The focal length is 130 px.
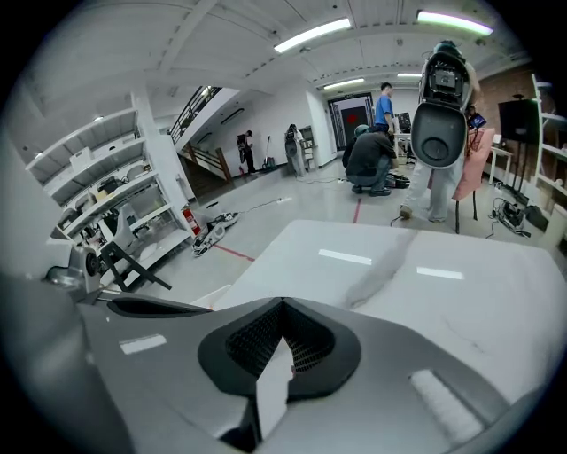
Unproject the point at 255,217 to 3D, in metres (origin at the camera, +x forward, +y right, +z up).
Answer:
(1.715, -0.358, 0.174)

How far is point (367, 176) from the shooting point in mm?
1218

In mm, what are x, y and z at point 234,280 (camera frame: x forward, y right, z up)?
(881, -342, -348)

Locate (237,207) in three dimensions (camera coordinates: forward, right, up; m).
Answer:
(2.330, -0.816, 0.417)

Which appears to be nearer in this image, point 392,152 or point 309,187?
point 392,152

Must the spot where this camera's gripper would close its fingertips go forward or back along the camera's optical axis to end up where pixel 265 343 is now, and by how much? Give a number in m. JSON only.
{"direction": "back", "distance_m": 0.027}

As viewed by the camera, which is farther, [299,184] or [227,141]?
[227,141]

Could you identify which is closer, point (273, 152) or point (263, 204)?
point (263, 204)

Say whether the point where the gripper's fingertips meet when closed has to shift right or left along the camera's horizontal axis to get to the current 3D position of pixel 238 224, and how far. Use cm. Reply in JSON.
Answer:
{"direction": "left", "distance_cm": 56.4}

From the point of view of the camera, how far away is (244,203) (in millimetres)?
2425

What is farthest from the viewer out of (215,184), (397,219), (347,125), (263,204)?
(347,125)

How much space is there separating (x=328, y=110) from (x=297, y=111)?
2.380 meters

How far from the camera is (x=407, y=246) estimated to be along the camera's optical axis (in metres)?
0.239

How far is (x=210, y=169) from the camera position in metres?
4.535

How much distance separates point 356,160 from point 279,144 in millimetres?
3416

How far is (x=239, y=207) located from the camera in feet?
7.443

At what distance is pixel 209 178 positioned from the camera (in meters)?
4.273

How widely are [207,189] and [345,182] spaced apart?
4.108 meters

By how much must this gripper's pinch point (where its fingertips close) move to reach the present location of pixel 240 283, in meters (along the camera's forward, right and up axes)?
(0.180, -0.090, -0.066)

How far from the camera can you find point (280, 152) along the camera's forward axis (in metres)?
4.010

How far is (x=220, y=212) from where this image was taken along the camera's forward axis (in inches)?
79.92

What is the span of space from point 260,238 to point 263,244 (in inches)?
4.17

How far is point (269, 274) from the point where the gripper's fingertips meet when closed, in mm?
191

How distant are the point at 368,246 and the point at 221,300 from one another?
1.158ft

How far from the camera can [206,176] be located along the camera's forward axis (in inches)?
170.58

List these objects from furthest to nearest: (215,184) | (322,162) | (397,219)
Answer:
1. (215,184)
2. (322,162)
3. (397,219)

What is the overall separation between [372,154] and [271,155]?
12.299ft
